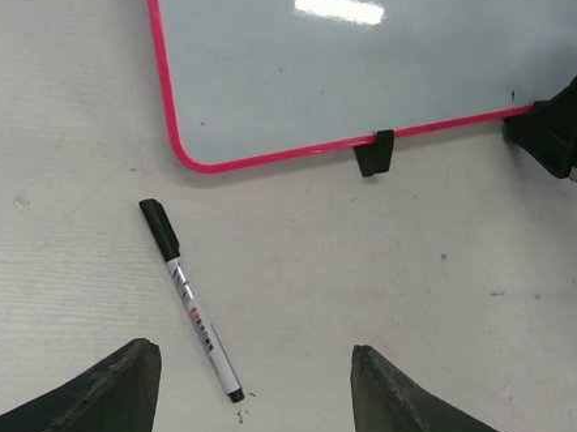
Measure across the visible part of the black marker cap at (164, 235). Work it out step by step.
True size ≈ 4.1 cm
Edge pixels: (148, 200), (175, 257)
Apparent size = √((175 - 148)² + (257 - 200)²) = 63 px
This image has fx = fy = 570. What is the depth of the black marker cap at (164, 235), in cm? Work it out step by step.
Distance from the camera = focal length · true size / apparent size = 570 · 4.1 / 63 = 37.1 cm
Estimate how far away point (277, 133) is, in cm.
40.4
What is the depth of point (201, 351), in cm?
36.6
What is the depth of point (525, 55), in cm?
45.3
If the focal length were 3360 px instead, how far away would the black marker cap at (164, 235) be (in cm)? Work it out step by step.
Distance from the camera = focal length · true size / apparent size = 3360 · 4.1 / 63 = 218.7 cm
